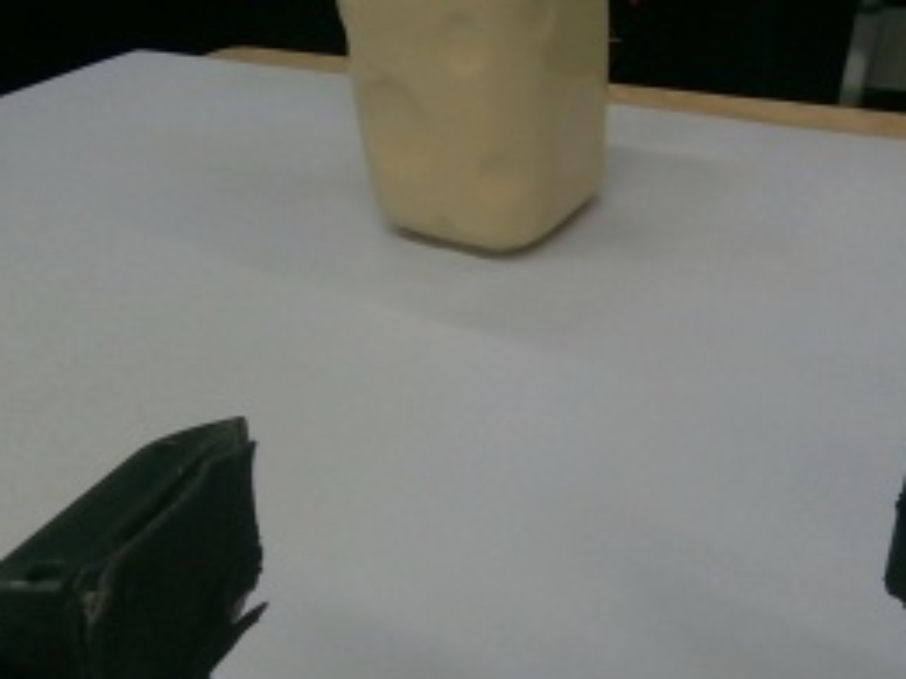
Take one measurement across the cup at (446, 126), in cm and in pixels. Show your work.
True size ≈ 9.7 cm
Edge pixels: (362, 126), (603, 126)
Size in the image = 603 − 362 = 241 px
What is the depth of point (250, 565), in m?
0.088
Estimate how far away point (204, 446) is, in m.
0.081
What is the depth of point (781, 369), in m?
0.241
